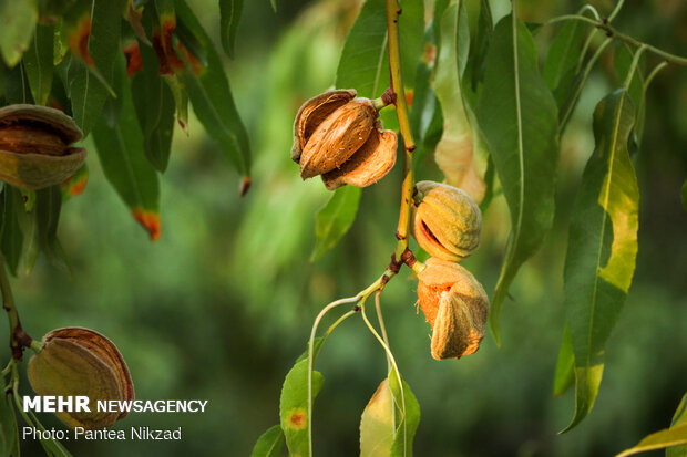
Roughly how far is the long narrow leaf seen at <601, 246> from the split almond husk seen at <81, 374> in the actual scene? No need to be exact.
=> 7 inches
Taking the split almond husk seen at <81, 374> as the reference, how far behind it is the surface at <336, 222> in depth? No need to be exact.
=> 4 inches
Let me know the depth of the long narrow leaf seen at <601, 246>. No need to be exact.
=> 16 inches
please estimate depth for the surface at <515, 100>
No need to be exact.
=> 15 inches
